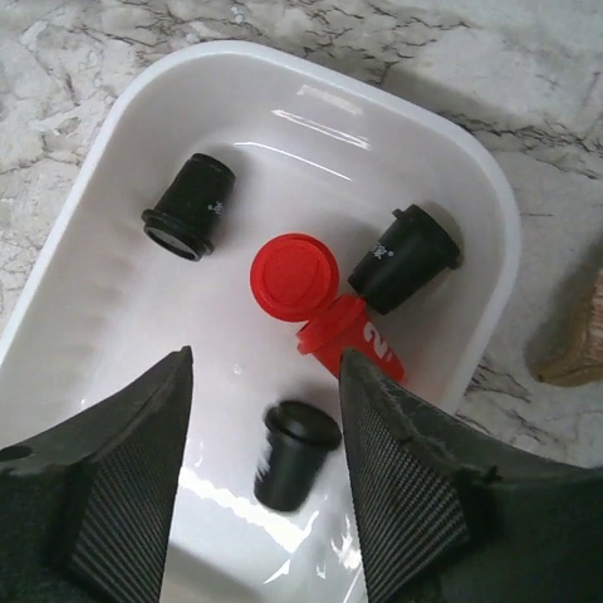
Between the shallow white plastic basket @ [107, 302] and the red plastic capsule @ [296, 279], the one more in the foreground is the red plastic capsule.
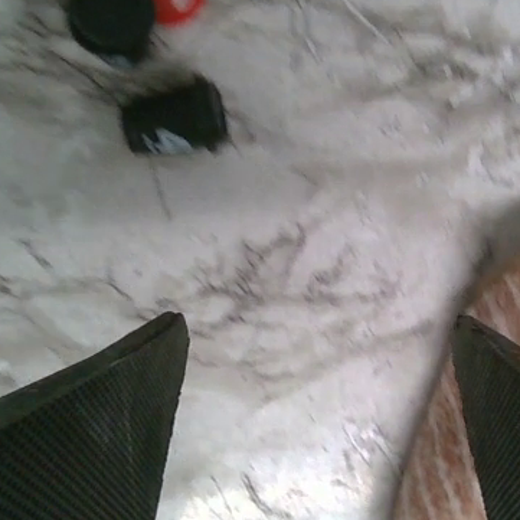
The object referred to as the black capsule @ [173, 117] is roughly forty-five millimetres long.
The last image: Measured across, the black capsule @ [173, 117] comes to twenty-eight millimetres.
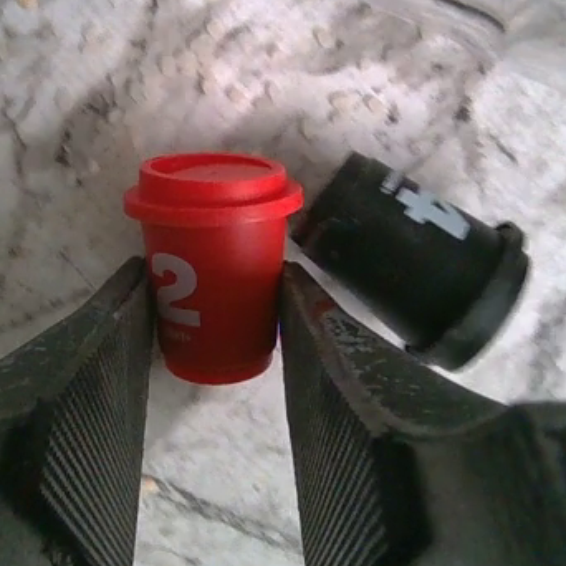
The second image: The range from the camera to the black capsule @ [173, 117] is two hundred forty-four millimetres.
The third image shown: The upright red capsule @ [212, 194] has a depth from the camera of one hundred nineteen millimetres.
